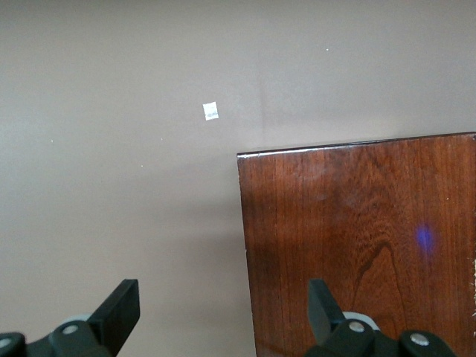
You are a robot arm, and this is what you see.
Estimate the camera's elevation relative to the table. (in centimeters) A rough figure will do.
32 cm
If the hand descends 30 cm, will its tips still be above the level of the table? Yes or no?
no
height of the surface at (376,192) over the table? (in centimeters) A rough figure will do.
0 cm
